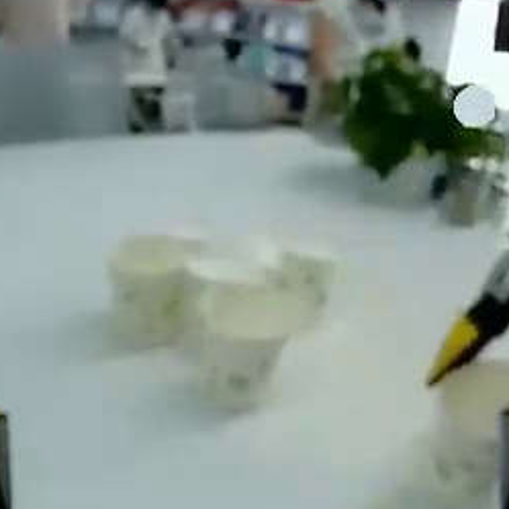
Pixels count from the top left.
depth of the white paper cup near x=148, y=260 = 36.4 cm
the white paper cup near x=148, y=260 longest visible dimension = 10.0 cm
